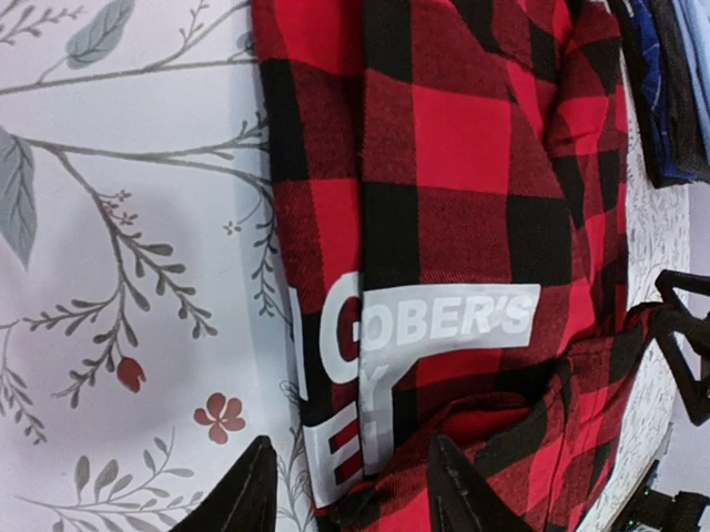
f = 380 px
Operator: If I'm looking through this camera, how far away is the spot at [598, 133]?
Robot: 18.1 centimetres
Operator: From where this photo was taken, how far away is the spot at [149, 395]?
Robot: 9.5 centimetres
Operator: Tell me which of the spot at [516, 354] and the spot at [244, 246] is more distant from the lens.
Robot: the spot at [516, 354]
Operator: Which one's further back, the spot at [178, 473] or the spot at [513, 258]?
Robot: the spot at [513, 258]
Operator: Estimate how far from the lens the spot at [371, 57] is.
Robot: 10.5 centimetres
Operator: How far is it from the spot at [244, 246] over to the spot at [178, 473]?
Robot: 7.7 centimetres
